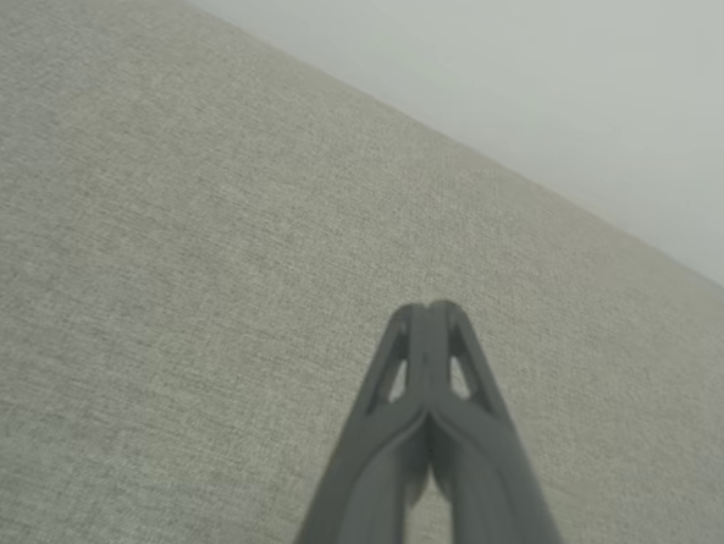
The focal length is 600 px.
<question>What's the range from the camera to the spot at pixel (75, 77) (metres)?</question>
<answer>0.305 m</answer>
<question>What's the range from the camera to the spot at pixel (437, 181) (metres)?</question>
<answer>0.385 m</answer>
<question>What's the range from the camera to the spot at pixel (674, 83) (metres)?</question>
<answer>0.565 m</answer>
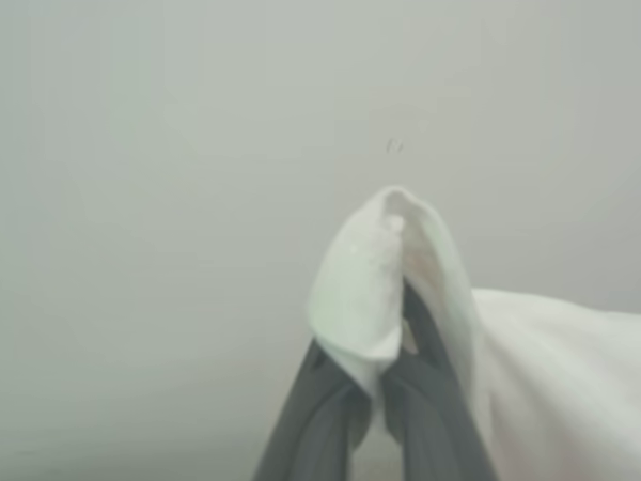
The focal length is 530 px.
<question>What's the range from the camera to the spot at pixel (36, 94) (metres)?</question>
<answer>0.476 m</answer>
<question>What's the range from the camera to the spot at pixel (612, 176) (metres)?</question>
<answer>0.519 m</answer>
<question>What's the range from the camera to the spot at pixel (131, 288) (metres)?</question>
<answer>0.534 m</answer>
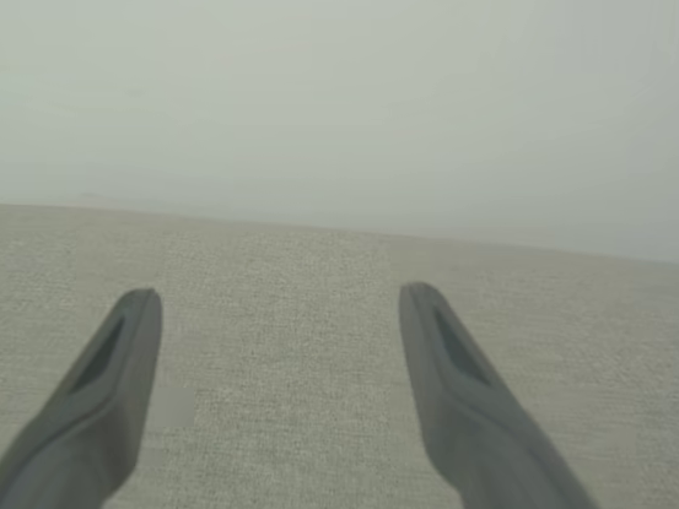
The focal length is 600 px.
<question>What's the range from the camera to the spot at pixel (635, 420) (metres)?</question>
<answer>0.294 m</answer>
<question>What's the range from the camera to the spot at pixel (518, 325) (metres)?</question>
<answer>0.359 m</answer>
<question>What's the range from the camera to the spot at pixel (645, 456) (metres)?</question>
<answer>0.273 m</answer>
